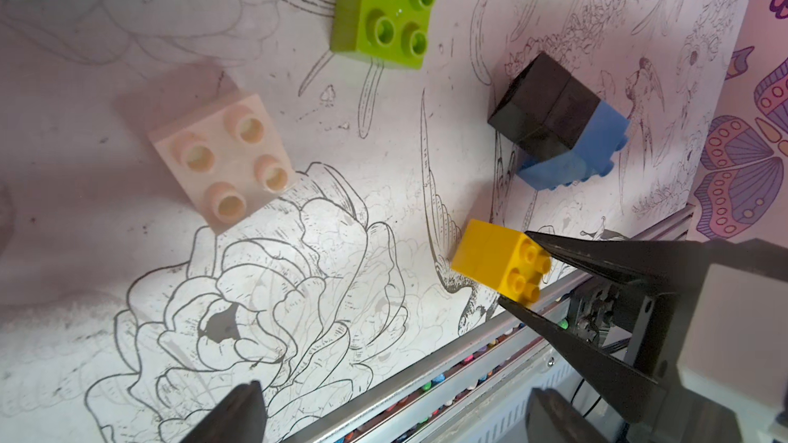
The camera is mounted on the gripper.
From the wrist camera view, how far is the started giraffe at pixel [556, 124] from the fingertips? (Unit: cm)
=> 14.6
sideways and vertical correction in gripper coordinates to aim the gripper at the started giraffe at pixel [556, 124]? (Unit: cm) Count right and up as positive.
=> [7.9, 4.1]
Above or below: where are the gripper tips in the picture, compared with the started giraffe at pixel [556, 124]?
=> below
